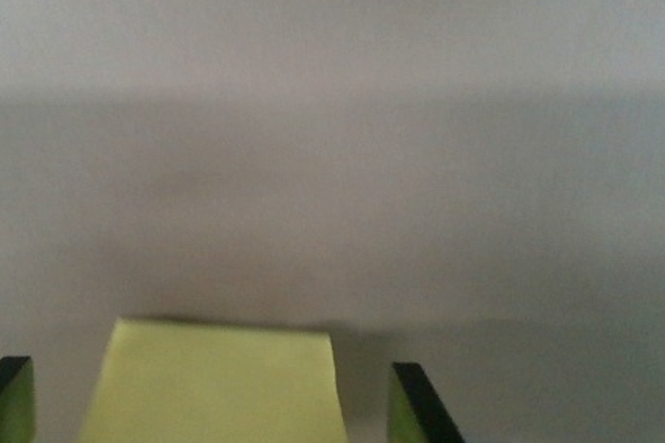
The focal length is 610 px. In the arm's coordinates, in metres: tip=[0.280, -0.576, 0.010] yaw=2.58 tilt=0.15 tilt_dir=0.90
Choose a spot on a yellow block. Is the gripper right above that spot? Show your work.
Yellow block: at (208, 431)
Where the gripper would land: (212, 392)
Offset right in the image ≈ 0.001 m
Offset up in the image ≈ 0.009 m (measured parallel to the ground, though from here the point appears below the landing spot)
Image right, in the arm's axes = (cos(yaw), sin(yaw)) = (cos(2.58), sin(2.58)) = (-0.846, 0.533)
Image up, in the arm's axes = (-sin(yaw), cos(yaw)) = (-0.533, -0.846)
Move = offset right × image right + offset up × image up = 0.001 × (-0.846, 0.533) + 0.009 × (-0.533, -0.846) = (-0.006, -0.007) m
New position = tip + move = (0.280, -0.576) + (-0.006, -0.007) = (0.274, -0.583) m
Length of the move = √((-0.006)² + (-0.007)²) = 0.009 m
Lined up (within 0.02 m)? 0.009 < 0.02, so yes
